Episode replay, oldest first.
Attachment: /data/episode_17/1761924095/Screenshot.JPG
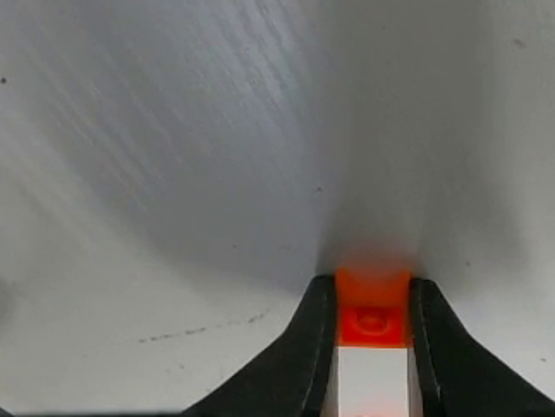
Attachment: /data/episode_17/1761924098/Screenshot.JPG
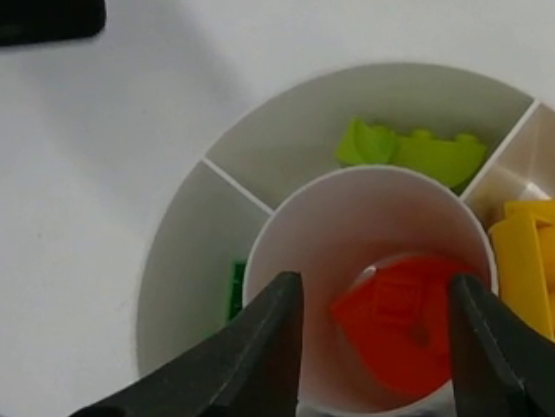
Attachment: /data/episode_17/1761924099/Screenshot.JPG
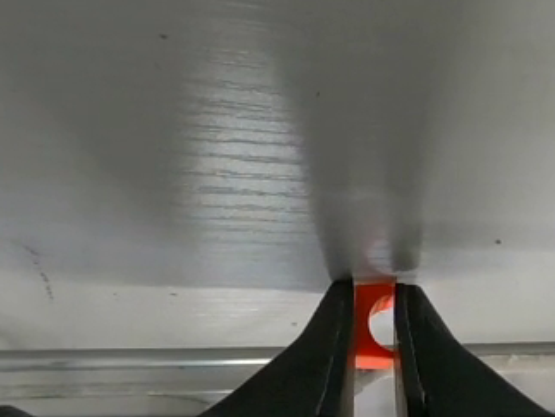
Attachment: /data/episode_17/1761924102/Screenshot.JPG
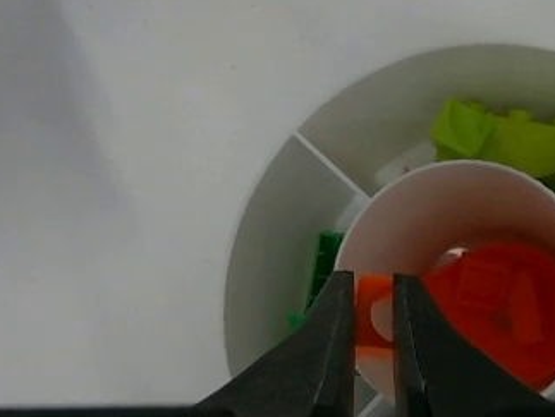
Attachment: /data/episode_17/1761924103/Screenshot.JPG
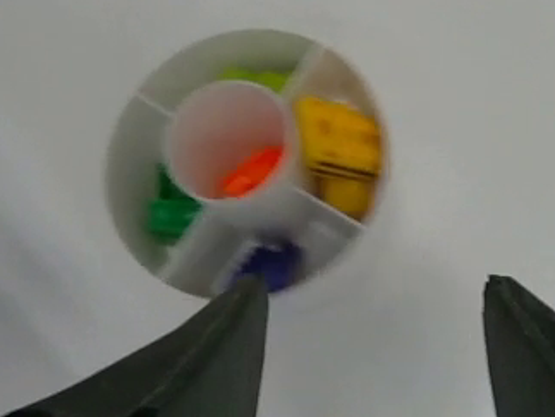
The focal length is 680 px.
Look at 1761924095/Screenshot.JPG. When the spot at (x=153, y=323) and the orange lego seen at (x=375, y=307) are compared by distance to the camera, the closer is the orange lego seen at (x=375, y=307).
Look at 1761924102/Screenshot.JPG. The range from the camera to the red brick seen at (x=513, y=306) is 189 millimeters.
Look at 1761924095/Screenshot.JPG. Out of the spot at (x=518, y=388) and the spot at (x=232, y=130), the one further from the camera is the spot at (x=232, y=130).
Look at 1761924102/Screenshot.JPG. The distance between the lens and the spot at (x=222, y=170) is 323 millimeters.
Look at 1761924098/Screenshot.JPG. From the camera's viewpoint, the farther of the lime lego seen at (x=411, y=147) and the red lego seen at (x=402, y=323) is the lime lego.
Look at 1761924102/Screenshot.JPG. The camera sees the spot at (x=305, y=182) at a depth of 224 millimeters.
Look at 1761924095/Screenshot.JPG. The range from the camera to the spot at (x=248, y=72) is 114 millimeters.
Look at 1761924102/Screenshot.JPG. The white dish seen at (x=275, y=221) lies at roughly 223 millimeters from the camera.
